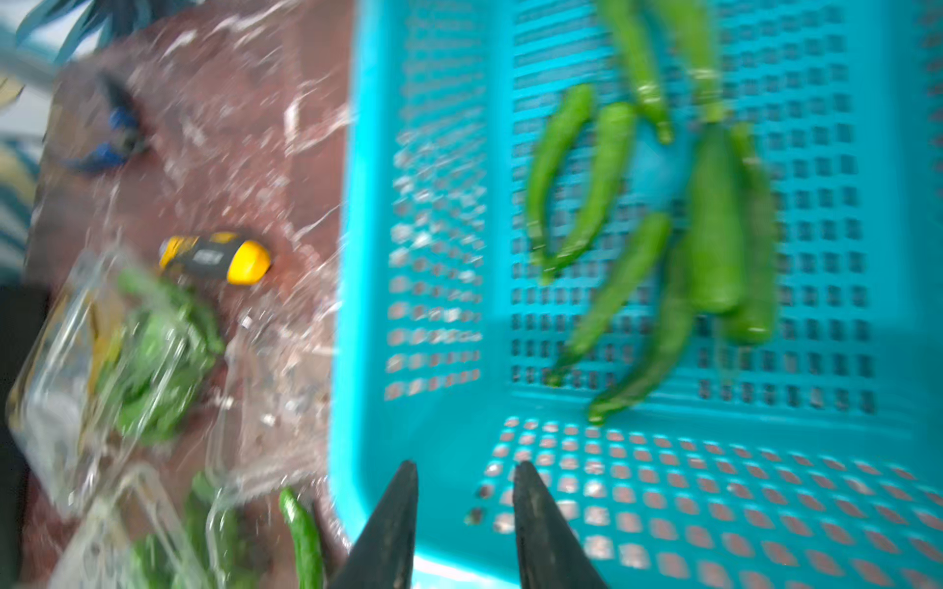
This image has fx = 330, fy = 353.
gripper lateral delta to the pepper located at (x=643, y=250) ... 9.0 centimeters right
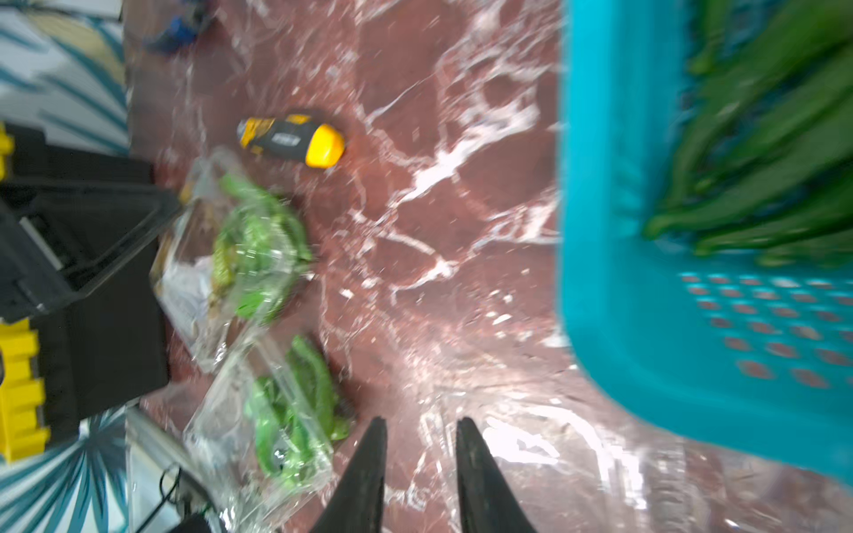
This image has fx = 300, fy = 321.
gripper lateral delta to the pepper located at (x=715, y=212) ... 13.8 centimeters right
